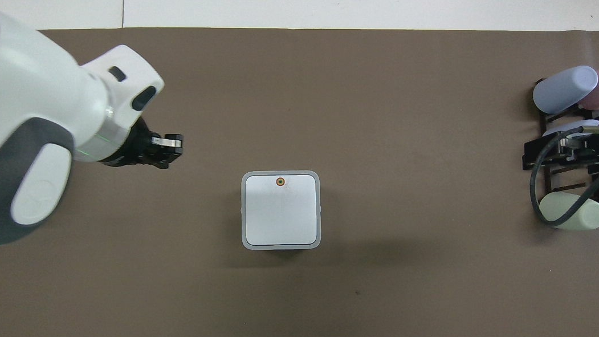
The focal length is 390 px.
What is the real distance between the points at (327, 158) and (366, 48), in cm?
26.9
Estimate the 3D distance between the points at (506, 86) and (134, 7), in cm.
87.3
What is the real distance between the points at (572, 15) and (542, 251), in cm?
55.6
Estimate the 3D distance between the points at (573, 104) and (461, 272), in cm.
41.3
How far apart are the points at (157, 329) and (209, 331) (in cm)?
11.2
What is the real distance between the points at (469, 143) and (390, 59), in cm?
26.0
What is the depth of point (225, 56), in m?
0.890
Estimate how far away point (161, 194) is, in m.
0.857
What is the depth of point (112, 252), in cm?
84.2
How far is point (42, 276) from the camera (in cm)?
84.1
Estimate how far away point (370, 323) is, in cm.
83.0
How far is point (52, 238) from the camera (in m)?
0.846
